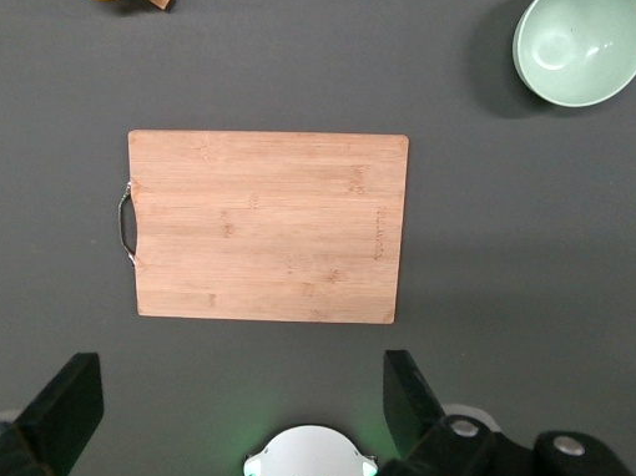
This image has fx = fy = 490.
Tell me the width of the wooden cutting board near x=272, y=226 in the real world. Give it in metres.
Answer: 0.32
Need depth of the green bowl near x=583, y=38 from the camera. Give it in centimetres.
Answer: 53
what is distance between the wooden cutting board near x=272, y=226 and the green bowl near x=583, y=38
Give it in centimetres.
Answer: 41
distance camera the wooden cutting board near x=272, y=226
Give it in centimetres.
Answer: 59
